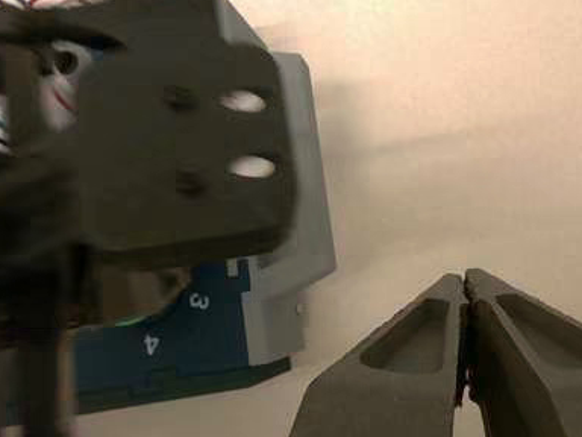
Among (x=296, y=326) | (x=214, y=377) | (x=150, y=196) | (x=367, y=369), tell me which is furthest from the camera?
(x=296, y=326)

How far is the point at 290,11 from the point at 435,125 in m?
0.131

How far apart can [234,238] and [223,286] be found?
21.1cm

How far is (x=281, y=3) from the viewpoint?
454 mm

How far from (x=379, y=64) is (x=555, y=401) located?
37.6cm

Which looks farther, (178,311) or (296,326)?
(296,326)

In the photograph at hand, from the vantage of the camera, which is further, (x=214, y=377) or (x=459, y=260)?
(x=459, y=260)

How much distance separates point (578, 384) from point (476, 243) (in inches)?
12.95

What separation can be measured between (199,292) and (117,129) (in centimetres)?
21.6

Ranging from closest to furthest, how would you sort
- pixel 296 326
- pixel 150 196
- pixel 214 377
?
pixel 150 196 → pixel 214 377 → pixel 296 326

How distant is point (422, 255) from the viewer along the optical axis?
407 millimetres

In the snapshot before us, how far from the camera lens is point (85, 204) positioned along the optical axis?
13.8cm

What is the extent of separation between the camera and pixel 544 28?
15.80 inches

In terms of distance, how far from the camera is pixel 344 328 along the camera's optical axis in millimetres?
415

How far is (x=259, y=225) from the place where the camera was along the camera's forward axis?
137 mm

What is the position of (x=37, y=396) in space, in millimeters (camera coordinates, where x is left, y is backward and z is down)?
(65, -190, 47)

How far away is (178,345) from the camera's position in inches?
13.77

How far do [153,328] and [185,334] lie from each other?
1.7 centimetres

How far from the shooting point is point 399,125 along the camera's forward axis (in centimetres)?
42.1

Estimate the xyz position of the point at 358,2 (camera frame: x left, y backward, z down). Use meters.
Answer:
(-0.047, -0.439, -0.150)

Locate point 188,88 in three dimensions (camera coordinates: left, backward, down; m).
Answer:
(0.021, -0.144, -0.028)

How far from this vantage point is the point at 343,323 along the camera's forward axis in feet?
1.363
